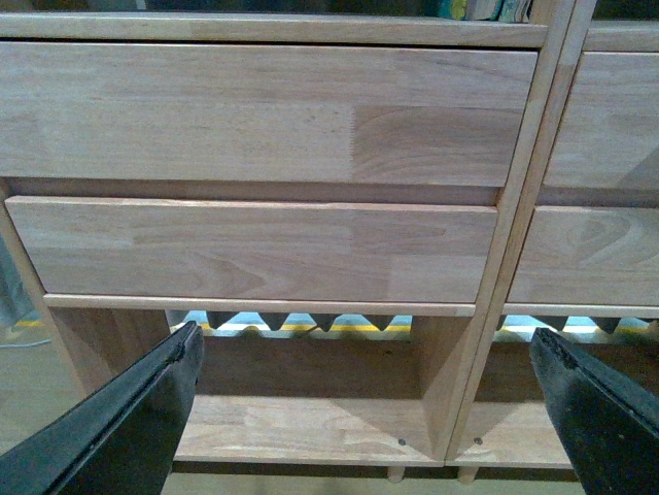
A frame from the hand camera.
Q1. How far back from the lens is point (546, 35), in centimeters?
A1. That's 35.5 cm.

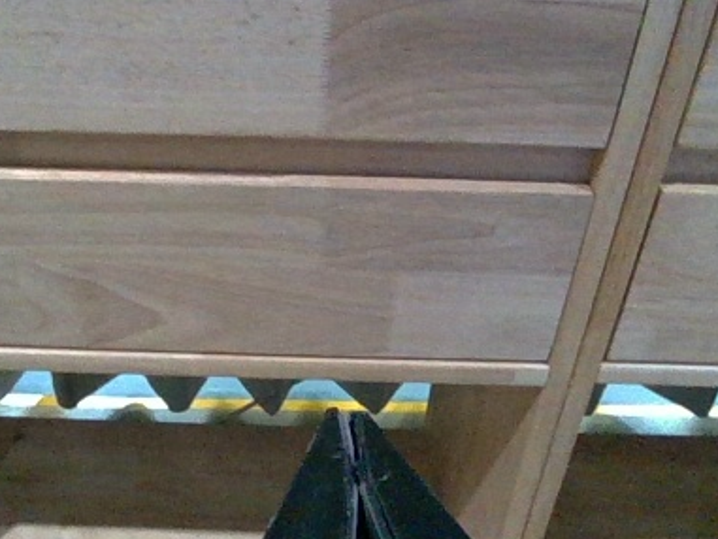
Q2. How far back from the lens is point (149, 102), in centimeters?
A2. That's 40.6 cm.

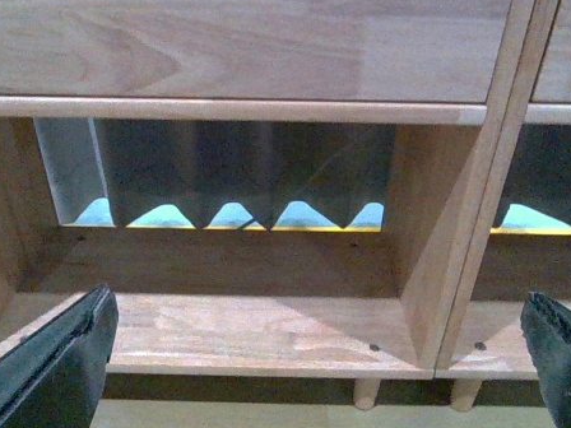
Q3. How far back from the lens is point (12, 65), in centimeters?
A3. That's 40.2 cm.

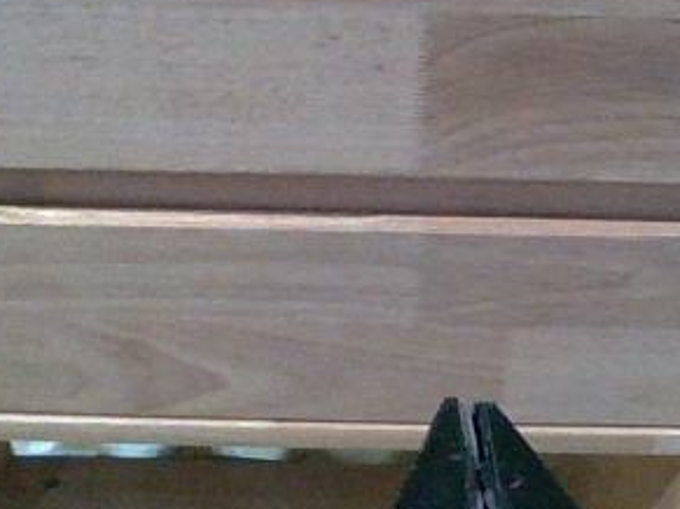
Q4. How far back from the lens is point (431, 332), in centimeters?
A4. That's 48.3 cm.

